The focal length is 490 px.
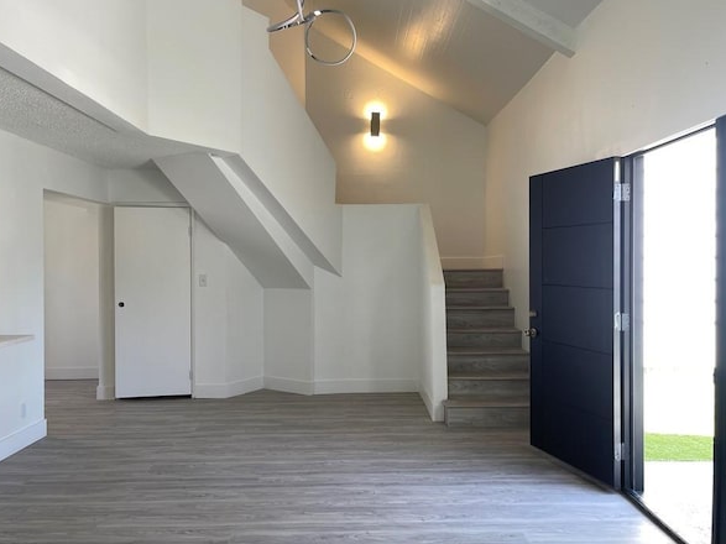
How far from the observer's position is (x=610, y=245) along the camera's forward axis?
2.99 metres

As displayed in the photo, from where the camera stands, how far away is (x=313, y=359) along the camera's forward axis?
209 inches

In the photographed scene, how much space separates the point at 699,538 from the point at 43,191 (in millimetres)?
5110

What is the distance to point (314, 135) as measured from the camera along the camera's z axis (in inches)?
192

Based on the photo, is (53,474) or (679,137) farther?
(53,474)

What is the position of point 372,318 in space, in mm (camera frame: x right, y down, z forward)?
(109, 509, 5400)

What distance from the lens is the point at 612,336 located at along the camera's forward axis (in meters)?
2.99

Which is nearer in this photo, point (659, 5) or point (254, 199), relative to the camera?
point (659, 5)

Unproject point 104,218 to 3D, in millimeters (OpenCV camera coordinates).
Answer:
(-2737, -571, 5189)

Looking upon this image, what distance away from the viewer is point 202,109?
3.52 m

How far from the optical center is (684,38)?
239cm

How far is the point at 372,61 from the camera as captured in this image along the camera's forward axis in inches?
251

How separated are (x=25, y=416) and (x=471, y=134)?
571cm

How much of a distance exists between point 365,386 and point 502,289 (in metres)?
1.84

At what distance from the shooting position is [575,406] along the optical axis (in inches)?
130

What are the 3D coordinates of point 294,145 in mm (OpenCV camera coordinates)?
(-621, -1160, 4470)

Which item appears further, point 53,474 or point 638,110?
point 53,474

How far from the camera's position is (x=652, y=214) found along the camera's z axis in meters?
3.72

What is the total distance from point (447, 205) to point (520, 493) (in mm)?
4206

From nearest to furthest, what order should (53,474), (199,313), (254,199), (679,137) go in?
(679,137) < (53,474) < (254,199) < (199,313)

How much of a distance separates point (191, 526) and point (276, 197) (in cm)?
256

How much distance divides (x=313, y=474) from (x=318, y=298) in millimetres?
2301

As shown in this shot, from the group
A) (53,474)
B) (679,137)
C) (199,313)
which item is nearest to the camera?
(679,137)
